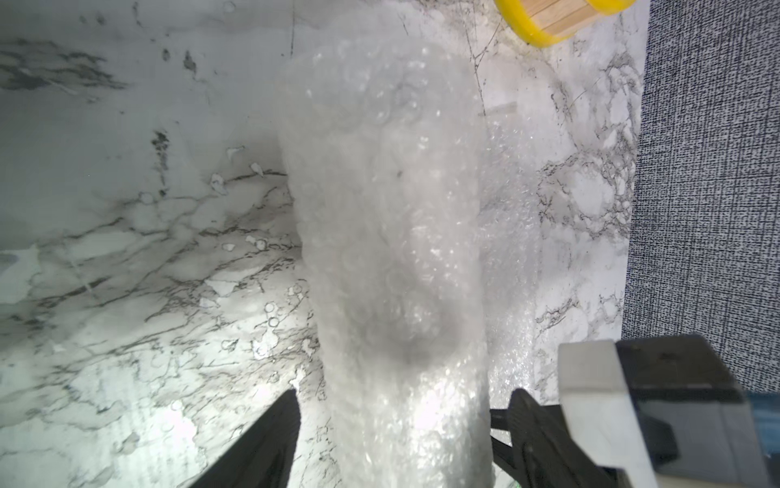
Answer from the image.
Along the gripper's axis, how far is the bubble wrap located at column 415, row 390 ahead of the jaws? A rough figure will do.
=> about 1 centimetre
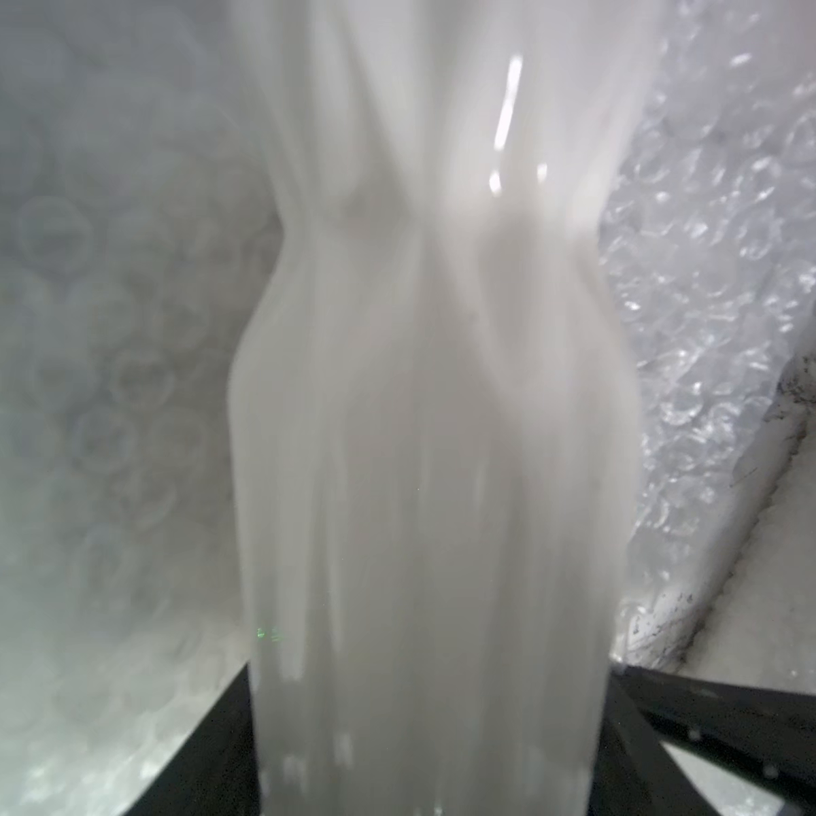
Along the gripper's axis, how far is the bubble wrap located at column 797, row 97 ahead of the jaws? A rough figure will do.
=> about 12 centimetres
